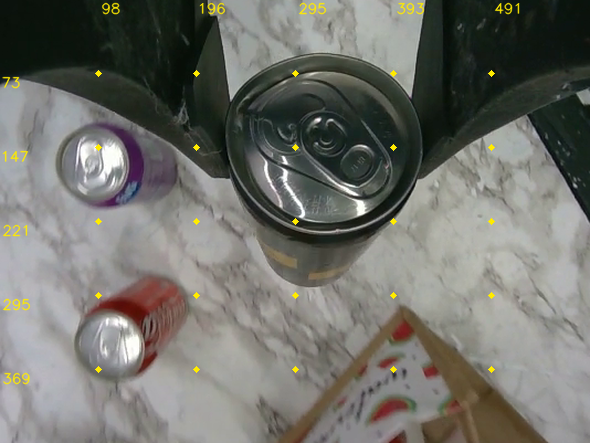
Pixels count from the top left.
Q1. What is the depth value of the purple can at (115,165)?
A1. 0.316 m or so.

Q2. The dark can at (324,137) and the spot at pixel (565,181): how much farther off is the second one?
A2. Just about 0.307 m.

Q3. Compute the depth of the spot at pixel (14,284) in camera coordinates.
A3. Its depth is about 0.439 m.

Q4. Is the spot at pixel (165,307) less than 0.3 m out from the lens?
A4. no

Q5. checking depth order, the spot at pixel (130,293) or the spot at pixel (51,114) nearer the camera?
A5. The spot at pixel (130,293) sits closer.

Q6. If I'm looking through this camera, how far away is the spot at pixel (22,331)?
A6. Roughly 0.442 m.

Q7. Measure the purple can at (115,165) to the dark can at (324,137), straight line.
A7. Looks like 0.241 m.

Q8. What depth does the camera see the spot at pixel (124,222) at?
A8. The spot at pixel (124,222) sits about 0.433 m away.

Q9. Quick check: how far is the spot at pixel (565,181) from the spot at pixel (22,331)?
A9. Looks like 0.568 m.

